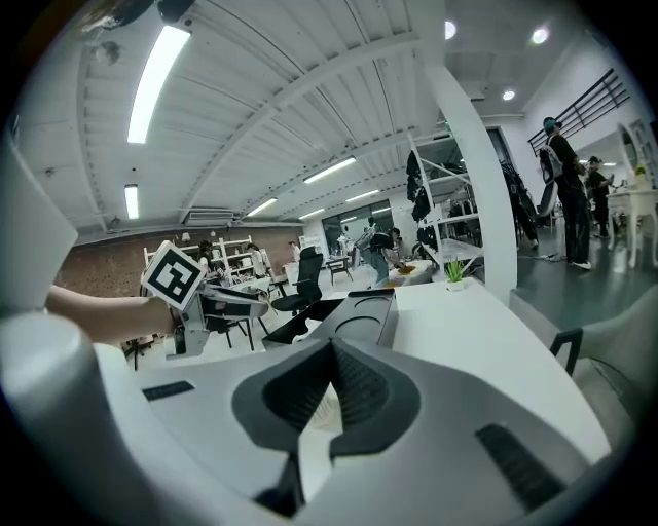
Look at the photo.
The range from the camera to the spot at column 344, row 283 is 13.2 ft.
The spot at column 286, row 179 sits 11.6 ft from the camera.
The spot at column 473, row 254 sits 4.3 ft from the camera.
